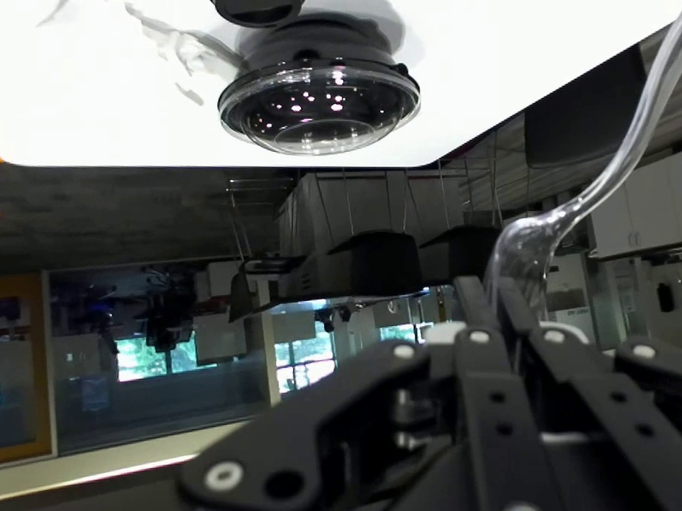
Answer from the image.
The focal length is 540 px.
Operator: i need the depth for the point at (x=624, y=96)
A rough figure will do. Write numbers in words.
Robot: four feet
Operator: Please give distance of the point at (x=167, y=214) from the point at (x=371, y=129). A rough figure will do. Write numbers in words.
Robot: fifteen feet
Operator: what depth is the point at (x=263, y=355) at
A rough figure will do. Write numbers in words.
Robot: twenty-four feet
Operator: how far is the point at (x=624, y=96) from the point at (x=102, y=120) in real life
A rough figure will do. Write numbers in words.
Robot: three feet
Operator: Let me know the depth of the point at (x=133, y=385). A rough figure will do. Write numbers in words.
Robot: twenty-three feet
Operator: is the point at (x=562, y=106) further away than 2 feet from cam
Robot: yes
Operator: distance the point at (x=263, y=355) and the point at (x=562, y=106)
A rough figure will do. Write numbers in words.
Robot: twenty-one feet
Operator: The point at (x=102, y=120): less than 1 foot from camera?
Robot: no
